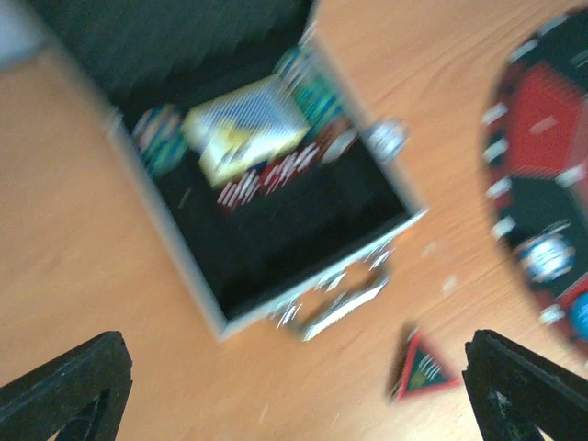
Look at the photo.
In standard image coordinates, is the x value of the case located at (180, 52) greater than half the image width?

no

Pushed sideways the long way to the frame's border, which border does the case located at (180, 52) hit, right or left?

right

